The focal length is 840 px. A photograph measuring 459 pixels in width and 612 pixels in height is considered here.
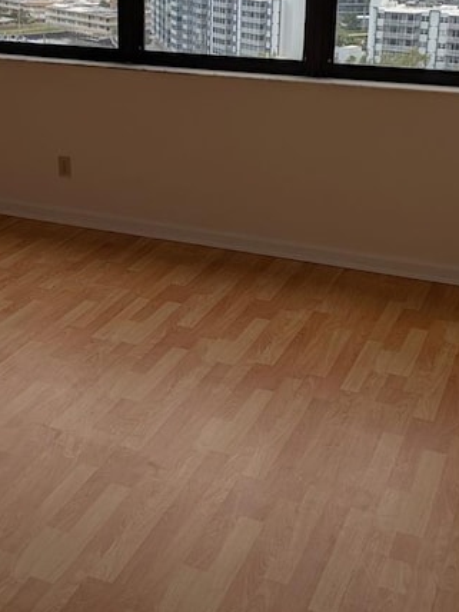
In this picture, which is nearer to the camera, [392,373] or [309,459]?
[309,459]

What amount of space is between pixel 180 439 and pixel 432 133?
6.13ft

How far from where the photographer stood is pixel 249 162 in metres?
4.04

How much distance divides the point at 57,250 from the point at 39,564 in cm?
219

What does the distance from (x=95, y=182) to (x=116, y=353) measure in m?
1.48

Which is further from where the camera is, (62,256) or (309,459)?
(62,256)

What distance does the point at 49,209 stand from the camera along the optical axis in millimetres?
4512

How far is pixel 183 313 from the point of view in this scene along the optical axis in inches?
138

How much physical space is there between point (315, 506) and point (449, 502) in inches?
15.0

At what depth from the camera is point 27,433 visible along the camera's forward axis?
2.67 meters

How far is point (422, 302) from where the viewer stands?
371 cm

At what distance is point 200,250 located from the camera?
419 cm

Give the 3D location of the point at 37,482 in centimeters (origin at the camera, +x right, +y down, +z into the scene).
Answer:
(-55, 50, 245)

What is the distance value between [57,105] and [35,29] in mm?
452

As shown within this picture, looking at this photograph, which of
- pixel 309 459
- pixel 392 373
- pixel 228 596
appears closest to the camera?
pixel 228 596

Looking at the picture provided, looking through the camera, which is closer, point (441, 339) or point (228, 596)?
point (228, 596)

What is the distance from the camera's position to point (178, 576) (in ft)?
7.05

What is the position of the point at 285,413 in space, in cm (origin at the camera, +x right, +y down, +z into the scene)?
(18, 35, 285)

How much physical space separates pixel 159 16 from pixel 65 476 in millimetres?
2512

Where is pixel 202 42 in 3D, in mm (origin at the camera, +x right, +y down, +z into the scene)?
(-131, -1302, 4013)

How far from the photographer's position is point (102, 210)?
4.42 m

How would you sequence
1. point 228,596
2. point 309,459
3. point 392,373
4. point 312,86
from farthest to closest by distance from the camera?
point 312,86 → point 392,373 → point 309,459 → point 228,596

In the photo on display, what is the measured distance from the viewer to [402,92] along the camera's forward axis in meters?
3.66
